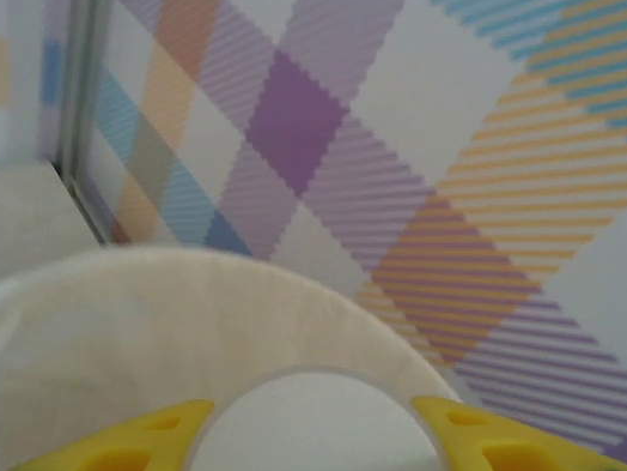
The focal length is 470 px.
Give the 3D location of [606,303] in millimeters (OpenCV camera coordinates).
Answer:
(155, 36, 250)

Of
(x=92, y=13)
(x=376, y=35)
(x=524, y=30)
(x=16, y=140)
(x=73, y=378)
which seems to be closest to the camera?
(x=73, y=378)

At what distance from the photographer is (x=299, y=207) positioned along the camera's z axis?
396 millimetres

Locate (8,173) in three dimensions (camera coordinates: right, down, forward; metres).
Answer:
(-0.401, -0.082, 0.609)

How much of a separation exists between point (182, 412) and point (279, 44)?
13.65 inches

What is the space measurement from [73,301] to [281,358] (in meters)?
0.128

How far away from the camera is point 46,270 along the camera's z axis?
18.7 cm

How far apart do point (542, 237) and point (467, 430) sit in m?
0.220

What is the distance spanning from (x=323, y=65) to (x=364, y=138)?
0.065 meters

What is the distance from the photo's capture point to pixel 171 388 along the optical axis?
0.283 meters

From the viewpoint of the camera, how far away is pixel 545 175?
25.8 cm

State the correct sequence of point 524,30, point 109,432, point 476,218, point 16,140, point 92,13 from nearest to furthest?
1. point 109,432
2. point 524,30
3. point 476,218
4. point 92,13
5. point 16,140

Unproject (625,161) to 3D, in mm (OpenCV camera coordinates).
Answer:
(153, -36, 232)

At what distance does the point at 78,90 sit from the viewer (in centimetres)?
60.1

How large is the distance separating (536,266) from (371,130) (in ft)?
0.460

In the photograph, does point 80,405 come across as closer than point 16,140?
Yes

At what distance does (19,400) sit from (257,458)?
7.24 inches

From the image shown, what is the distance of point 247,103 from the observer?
0.416 meters

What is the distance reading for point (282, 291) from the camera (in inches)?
10.58

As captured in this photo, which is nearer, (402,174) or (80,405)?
(80,405)

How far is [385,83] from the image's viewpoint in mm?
316

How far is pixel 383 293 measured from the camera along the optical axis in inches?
13.85

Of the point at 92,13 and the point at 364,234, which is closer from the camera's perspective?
the point at 364,234
